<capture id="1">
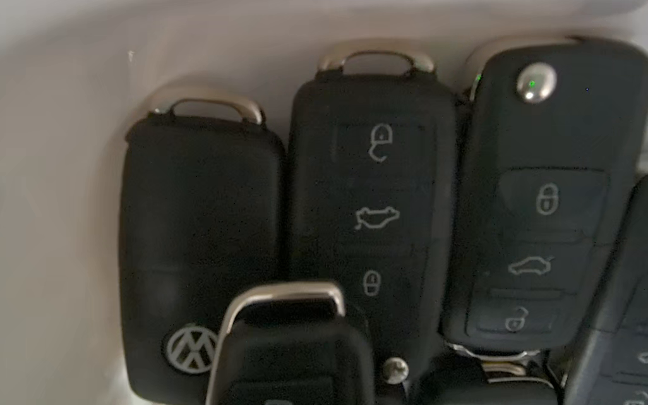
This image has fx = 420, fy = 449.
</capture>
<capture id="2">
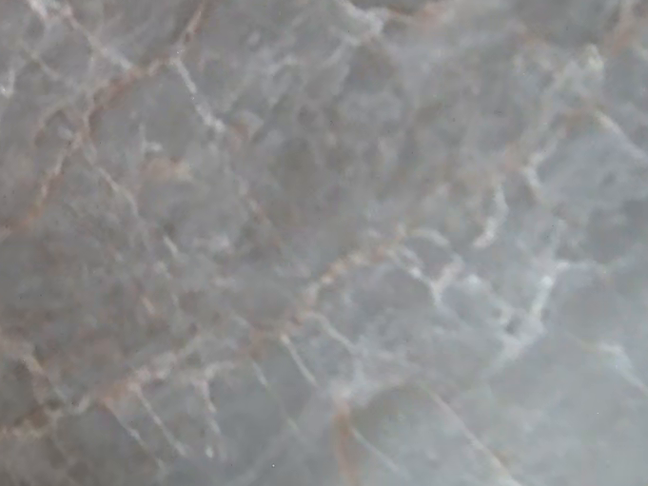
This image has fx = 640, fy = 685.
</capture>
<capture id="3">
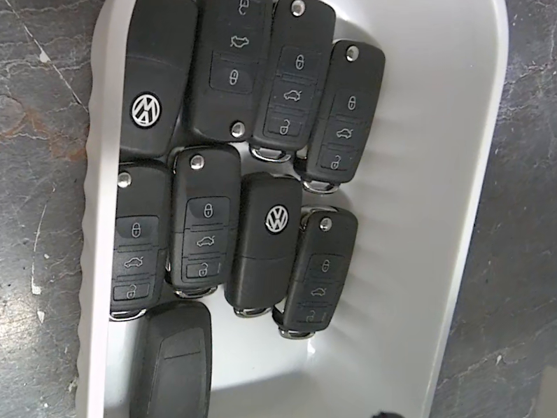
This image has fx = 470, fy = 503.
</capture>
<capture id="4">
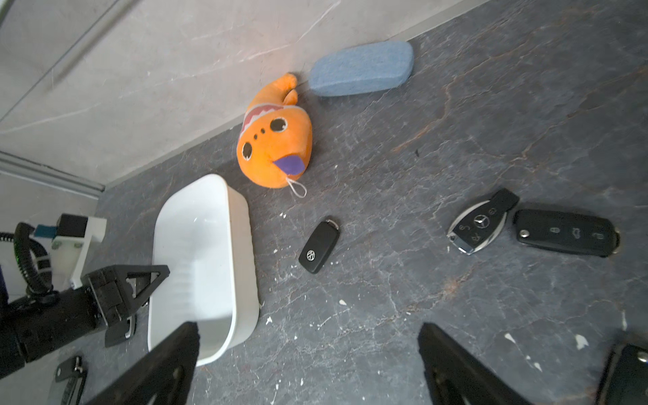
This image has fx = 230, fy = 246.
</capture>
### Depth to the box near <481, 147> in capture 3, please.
The box near <481, 147> in capture 3 has a depth from the camera of 221 millimeters.

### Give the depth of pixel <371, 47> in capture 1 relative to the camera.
The estimated depth of pixel <371, 47> in capture 1 from the camera is 78 millimeters.

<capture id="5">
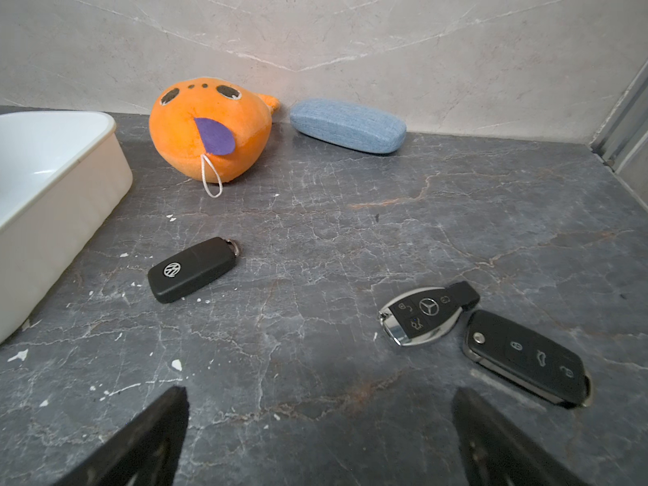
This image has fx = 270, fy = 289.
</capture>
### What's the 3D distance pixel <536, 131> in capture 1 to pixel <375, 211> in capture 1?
distance from pixel <536, 131> in capture 1 to pixel <375, 211> in capture 1 is roughly 31 millimeters

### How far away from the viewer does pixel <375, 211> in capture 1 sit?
Pixel <375, 211> in capture 1 sits 81 millimeters from the camera.

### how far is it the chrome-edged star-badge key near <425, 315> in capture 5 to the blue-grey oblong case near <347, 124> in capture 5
The segment joining the chrome-edged star-badge key near <425, 315> in capture 5 and the blue-grey oblong case near <347, 124> in capture 5 has a length of 230 millimeters.

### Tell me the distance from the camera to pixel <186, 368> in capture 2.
Relative to the camera, pixel <186, 368> in capture 2 sits at a depth of 91 millimeters.

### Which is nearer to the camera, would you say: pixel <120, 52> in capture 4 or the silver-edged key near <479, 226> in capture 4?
When pixel <120, 52> in capture 4 and the silver-edged key near <479, 226> in capture 4 are compared by distance to the camera, the closer is the silver-edged key near <479, 226> in capture 4.

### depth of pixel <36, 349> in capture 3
The picture puts pixel <36, 349> in capture 3 at a depth of 195 millimeters.

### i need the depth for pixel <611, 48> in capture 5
Seen from the camera, pixel <611, 48> in capture 5 lies at a depth of 311 millimeters.

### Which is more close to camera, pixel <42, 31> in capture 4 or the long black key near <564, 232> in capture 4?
Of the two, pixel <42, 31> in capture 4 and the long black key near <564, 232> in capture 4, the one nearest the camera is the long black key near <564, 232> in capture 4.

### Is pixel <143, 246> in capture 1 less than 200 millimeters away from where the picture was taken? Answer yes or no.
yes

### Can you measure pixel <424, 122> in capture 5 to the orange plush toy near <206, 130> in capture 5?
The distance from pixel <424, 122> in capture 5 to the orange plush toy near <206, 130> in capture 5 is 306 millimeters.

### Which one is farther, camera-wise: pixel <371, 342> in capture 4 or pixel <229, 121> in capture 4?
For pixel <371, 342> in capture 4 versus pixel <229, 121> in capture 4, the deeper object is pixel <229, 121> in capture 4.

